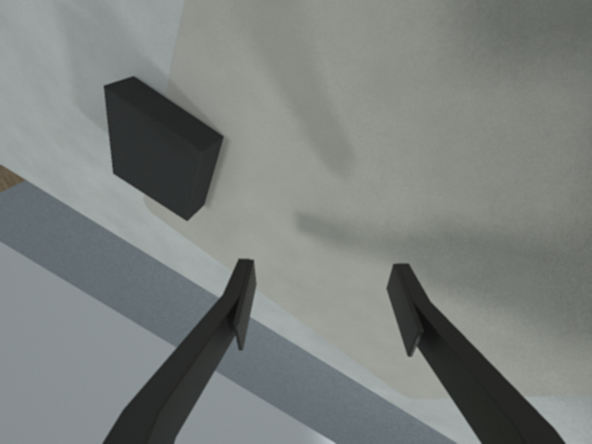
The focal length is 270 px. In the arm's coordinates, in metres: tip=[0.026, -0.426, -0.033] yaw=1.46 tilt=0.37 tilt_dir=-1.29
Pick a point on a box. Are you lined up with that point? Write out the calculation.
Box: at (160, 146)
Where the gripper would land: (341, 223)
Error right in the image ~ -0.099 m
Error up in the image ~ 0.040 m
Image right, in the arm's axes = (cos(yaw), sin(yaw)) = (cos(1.46), sin(1.46)) = (0.111, 0.994)
Image up, in the arm's axes = (-sin(yaw), cos(yaw)) = (-0.994, 0.111)
Move = error right * image right + error up * image up = -0.099 * (0.111, 0.994) + 0.040 * (-0.994, 0.111) = (-0.051, -0.094) m
New position = tip + move = (0.026, -0.426) + (-0.051, -0.094) = (-0.025, -0.520) m
Distance to move = sqrt((-0.051)**2 + (-0.094)**2) = 0.107 m
Lined up (within 0.02 m)? 0.107 >= 0.02, so no
